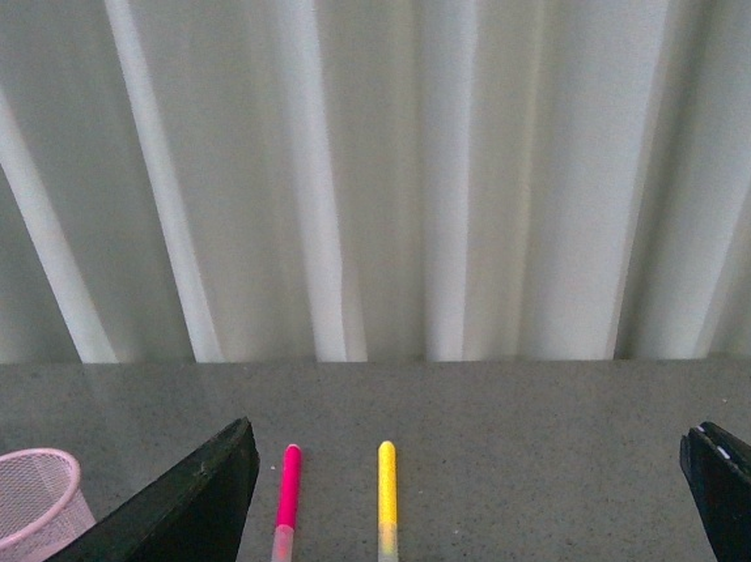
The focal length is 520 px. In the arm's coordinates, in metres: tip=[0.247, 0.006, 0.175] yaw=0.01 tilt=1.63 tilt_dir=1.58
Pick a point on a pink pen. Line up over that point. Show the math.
Pink pen: pixel (292, 467)
Going straight down, the gripper lands: below the picture
Gap right in the picture ≈ -0.132 m
Gap up in the picture ≈ 0.284 m
Picture right, in the arm's axes = (cos(yaw), sin(yaw)) = (cos(0.01), sin(0.01)) = (1.000, 0.010)
Picture up, in the arm's axes = (-sin(yaw), cos(yaw)) = (-0.010, 1.000)
Move = gap right × picture right + gap up × picture up = -0.132 × (1.000, 0.010) + 0.284 × (-0.010, 1.000) = (-0.135, 0.283) m
Goal = tip + move = (0.247, 0.006) + (-0.135, 0.283) = (0.112, 0.289) m
Length of the move = √((-0.135)² + 0.283²) = 0.314 m
Lined up before moving (within 0.02 m)? 0.314 ≥ 0.02, so no
